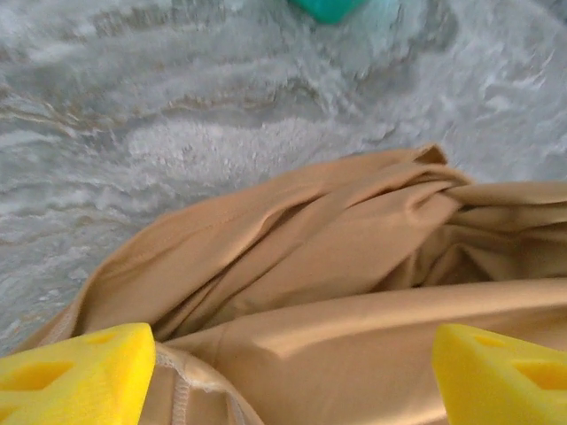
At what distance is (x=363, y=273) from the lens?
167 mm

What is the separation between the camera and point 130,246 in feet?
0.636

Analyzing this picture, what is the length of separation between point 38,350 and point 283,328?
10.7 cm

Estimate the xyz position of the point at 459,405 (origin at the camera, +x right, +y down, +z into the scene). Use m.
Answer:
(0.040, 0.046, 0.081)

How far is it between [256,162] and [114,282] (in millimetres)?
130

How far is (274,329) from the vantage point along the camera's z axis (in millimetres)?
165

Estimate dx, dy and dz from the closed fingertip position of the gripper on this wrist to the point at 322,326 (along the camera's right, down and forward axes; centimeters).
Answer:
(1.4, 1.7, 6.8)

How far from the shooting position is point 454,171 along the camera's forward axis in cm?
17.9

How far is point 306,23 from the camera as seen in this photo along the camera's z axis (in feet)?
1.119

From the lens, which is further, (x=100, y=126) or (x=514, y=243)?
(x=100, y=126)

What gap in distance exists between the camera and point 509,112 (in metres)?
0.370

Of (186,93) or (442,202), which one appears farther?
(186,93)

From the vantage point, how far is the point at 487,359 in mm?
70

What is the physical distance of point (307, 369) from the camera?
0.164 m

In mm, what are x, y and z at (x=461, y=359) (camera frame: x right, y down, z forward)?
(40, 34, 80)

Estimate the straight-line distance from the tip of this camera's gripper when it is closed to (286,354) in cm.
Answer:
8.0

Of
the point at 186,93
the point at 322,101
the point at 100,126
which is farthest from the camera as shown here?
the point at 322,101

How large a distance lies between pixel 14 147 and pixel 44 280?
94 millimetres

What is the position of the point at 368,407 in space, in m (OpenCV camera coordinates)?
(0.035, 0.086, 0.152)

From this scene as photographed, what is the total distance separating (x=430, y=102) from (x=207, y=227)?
0.266 metres

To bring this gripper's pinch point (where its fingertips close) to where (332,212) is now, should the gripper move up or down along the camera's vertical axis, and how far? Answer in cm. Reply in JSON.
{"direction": "up", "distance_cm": 3.6}

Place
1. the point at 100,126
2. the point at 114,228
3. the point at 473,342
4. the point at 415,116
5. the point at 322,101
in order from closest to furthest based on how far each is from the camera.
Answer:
the point at 473,342
the point at 114,228
the point at 100,126
the point at 322,101
the point at 415,116

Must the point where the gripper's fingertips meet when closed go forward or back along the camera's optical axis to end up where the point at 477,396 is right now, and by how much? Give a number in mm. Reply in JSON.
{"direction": "back", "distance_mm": 20}

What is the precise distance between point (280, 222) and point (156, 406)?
0.113 meters

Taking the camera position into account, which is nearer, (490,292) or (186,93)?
(490,292)

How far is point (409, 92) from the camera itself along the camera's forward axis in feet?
1.120

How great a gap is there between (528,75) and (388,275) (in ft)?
1.251
